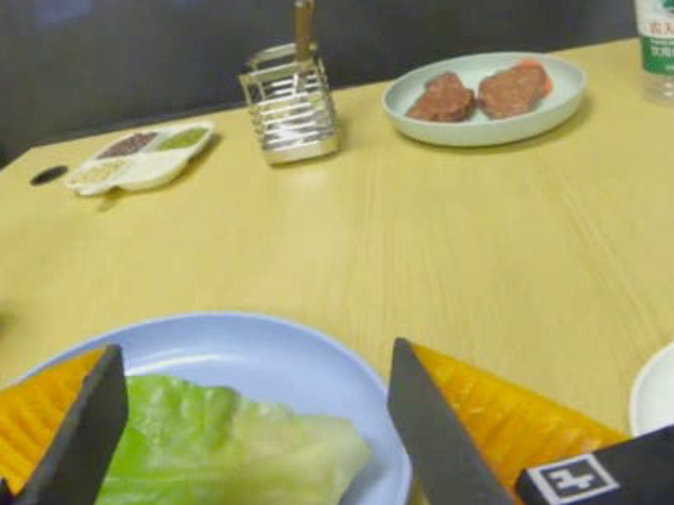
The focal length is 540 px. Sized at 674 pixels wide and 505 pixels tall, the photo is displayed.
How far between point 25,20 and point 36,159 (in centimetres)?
29.6

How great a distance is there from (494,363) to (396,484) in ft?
0.308

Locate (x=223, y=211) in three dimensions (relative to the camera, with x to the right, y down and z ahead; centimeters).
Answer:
(-9.7, -3.9, 45.4)

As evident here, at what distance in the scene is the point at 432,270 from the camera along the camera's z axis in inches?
13.16

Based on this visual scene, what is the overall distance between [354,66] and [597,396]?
0.673 meters

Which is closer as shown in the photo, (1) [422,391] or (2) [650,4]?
(1) [422,391]

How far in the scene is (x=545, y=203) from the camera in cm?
36.3

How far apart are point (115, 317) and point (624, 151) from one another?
41.4 centimetres

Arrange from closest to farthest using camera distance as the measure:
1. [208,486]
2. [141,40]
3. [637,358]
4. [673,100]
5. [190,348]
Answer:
1. [208,486]
2. [637,358]
3. [190,348]
4. [673,100]
5. [141,40]

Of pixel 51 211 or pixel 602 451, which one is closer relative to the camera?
pixel 602 451

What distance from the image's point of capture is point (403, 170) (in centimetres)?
45.2

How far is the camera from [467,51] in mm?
724

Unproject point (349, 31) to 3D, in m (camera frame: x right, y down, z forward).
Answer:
(0.025, -0.366, 0.722)

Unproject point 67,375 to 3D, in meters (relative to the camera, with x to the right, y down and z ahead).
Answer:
(-0.069, 0.041, 0.129)

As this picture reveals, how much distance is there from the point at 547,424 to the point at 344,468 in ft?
0.339

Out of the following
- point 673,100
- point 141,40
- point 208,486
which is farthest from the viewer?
point 141,40

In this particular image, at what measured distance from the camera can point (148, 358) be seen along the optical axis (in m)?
0.291

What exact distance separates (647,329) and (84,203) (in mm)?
529

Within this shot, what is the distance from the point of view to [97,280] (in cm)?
39.8

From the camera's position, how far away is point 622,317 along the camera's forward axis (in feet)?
0.835

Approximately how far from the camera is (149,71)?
0.782 metres

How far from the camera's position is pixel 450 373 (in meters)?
0.138
